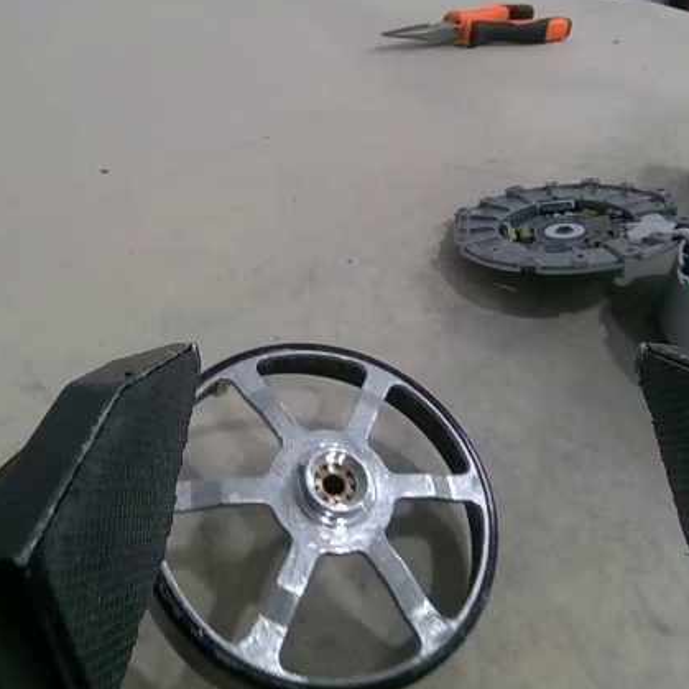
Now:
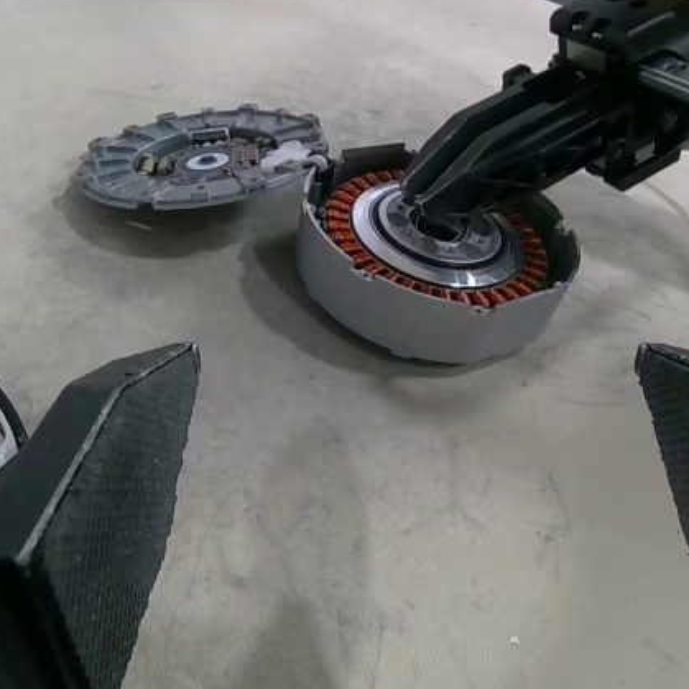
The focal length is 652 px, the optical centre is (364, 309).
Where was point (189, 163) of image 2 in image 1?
[547, 232]
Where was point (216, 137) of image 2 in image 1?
[563, 208]
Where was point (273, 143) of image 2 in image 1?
[626, 216]
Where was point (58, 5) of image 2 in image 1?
[397, 91]
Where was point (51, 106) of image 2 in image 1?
[413, 180]
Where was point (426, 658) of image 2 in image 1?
out of view
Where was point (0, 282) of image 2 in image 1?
[407, 331]
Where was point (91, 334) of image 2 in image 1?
[488, 382]
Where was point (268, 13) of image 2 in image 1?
[576, 87]
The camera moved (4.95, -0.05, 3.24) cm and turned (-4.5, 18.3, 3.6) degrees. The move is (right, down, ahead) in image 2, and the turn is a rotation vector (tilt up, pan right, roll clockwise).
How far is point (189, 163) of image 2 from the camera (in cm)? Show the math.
In image 1: (547, 232)
Lens distortion: small
Corrected for the turn = (547, 232) rotated by (4.5, -18.3, -3.6) degrees = (328, 178)
Parallax in x = 328 - 189 = 139 px
Pixels from centre = 328 - 364 = -36 px
Depth = (focal length * move right - pixels from centre * move ahead) / parallax = (652 * 4.95 - (-36) * 3.24) / 139 = (3227.4 - (-116.64)) / 139 = 3344.04 / 139 = 24.1 cm
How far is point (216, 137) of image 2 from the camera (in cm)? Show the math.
In image 1: (563, 208)
Lens distortion: small
Corrected for the turn = (563, 208) rotated by (4.5, -18.3, -3.6) degrees = (342, 154)
Parallax in x = 342 - 216 = 126 px
Pixels from centre = 342 - 364 = -22 px
Depth = (focal length * move right - pixels from centre * move ahead) / parallax = (652 * 4.95 - (-22) * 3.24) / 126 = (3227.4 - (-71.28)) / 126 = 3298.68 / 126 = 26.2 cm
